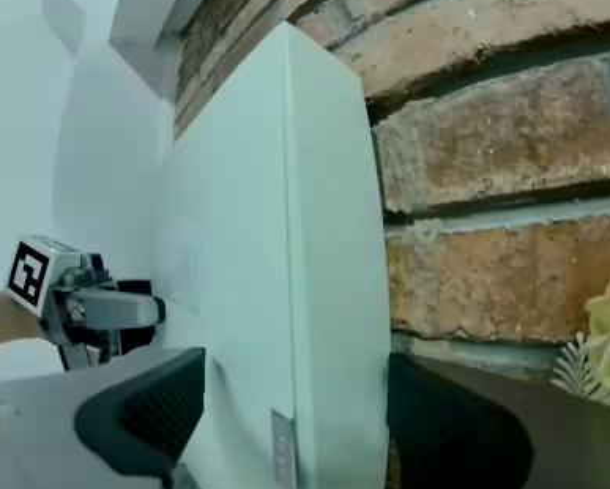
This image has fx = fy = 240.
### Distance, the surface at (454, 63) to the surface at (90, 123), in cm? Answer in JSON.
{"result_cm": 47.9}

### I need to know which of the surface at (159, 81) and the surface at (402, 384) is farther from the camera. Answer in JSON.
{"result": "surface at (159, 81)"}

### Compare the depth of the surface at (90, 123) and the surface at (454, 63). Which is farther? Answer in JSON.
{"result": "surface at (90, 123)"}

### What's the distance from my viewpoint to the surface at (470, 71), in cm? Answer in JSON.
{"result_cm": 7.9}

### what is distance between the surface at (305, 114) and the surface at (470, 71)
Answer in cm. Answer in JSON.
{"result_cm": 8.2}

